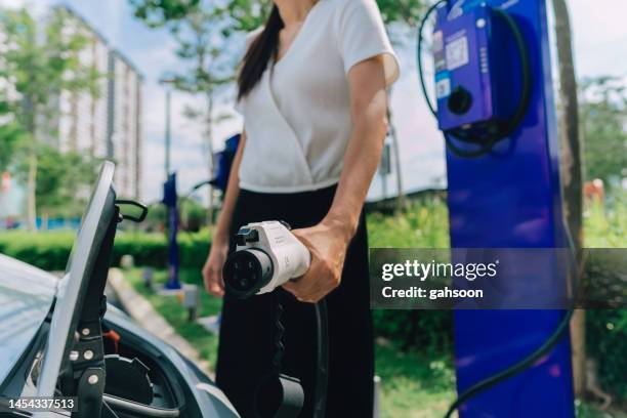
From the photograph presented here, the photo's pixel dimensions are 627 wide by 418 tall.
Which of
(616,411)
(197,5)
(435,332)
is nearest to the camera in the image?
(616,411)

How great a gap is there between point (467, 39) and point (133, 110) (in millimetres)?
73623

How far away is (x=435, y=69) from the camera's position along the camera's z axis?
2008mm

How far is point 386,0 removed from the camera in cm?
517

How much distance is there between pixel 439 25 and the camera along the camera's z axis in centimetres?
198

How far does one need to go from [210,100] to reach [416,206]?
8.16 metres

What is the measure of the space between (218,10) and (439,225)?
14.1 feet

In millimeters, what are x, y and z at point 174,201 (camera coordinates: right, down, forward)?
(-1562, -86, 6094)

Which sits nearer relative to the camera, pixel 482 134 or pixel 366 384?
pixel 366 384

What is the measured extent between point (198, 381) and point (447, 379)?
284cm

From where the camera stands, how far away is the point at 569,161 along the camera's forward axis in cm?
307

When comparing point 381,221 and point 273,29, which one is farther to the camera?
point 381,221

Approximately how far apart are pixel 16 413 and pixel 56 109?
68.7 ft

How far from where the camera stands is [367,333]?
45.3 inches

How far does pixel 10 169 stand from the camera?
20000mm

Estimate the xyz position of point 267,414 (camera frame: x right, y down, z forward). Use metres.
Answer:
(-0.10, 0.43, 1.14)

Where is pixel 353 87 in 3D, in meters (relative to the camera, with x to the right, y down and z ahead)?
(0.08, -0.23, 1.02)

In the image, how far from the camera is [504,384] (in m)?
1.76

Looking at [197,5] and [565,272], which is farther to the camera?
[197,5]

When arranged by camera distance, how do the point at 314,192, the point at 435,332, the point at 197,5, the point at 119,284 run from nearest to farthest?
the point at 314,192 → the point at 435,332 → the point at 197,5 → the point at 119,284

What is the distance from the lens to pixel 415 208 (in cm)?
507

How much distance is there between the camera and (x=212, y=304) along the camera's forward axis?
7184 mm

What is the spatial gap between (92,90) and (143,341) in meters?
19.0
